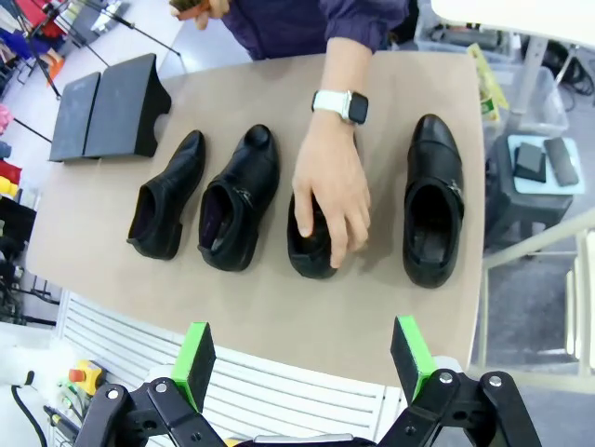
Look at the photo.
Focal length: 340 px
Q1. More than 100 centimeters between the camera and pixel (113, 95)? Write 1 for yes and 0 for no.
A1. 0

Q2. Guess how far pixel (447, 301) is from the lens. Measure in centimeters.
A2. About 44.6 centimeters.

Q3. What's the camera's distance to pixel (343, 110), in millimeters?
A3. About 415 millimeters.

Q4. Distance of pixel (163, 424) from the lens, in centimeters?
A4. About 8.8 centimeters.

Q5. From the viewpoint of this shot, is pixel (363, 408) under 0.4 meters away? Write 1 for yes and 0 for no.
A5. 0

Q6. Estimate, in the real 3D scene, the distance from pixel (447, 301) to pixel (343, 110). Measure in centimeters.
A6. About 30.1 centimeters.

